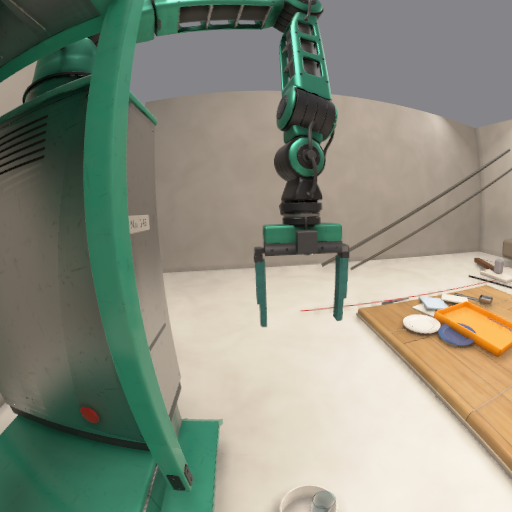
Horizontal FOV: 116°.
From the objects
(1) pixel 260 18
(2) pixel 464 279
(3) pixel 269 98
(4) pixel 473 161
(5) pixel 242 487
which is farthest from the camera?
(4) pixel 473 161

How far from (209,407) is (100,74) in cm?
83.0

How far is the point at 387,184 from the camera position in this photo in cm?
240.0

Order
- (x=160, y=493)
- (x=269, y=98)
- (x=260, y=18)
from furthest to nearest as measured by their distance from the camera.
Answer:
(x=269, y=98)
(x=260, y=18)
(x=160, y=493)

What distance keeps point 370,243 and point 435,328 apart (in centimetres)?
173.9

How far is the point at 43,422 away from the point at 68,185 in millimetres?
465

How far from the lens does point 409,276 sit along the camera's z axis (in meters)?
1.876

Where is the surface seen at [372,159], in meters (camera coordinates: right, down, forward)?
(1.234, -1.022, 2.342)

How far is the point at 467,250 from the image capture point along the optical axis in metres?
2.621

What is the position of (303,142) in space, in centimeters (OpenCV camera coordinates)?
(7.3, -17.4, 35.6)

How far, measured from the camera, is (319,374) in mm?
827

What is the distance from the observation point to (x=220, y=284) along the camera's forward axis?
199.4 centimetres

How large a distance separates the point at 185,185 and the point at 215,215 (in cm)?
41.7

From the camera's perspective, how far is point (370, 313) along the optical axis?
1178 mm

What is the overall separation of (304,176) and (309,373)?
73.4 cm

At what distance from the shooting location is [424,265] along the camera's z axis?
217.8 centimetres

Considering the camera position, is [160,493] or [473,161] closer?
[160,493]

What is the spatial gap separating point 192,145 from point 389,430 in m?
2.512

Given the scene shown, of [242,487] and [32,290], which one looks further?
[242,487]

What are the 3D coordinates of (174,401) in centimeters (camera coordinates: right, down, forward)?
(-16.2, 29.0, 42.6)

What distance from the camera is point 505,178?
1.990 m

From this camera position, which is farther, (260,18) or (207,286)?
(207,286)

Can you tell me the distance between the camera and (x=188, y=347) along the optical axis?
1.056 meters
